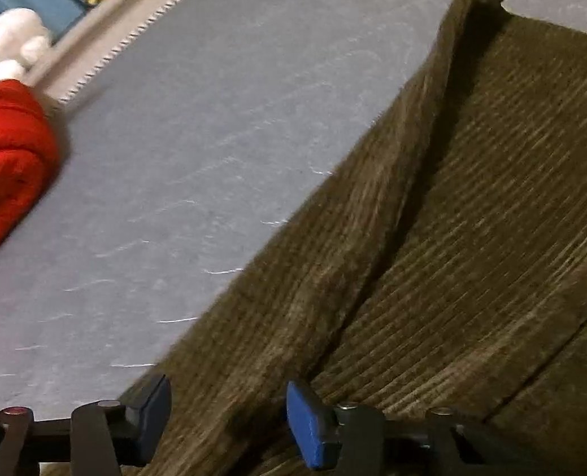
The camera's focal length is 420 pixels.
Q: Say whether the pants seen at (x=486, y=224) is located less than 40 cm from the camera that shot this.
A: yes
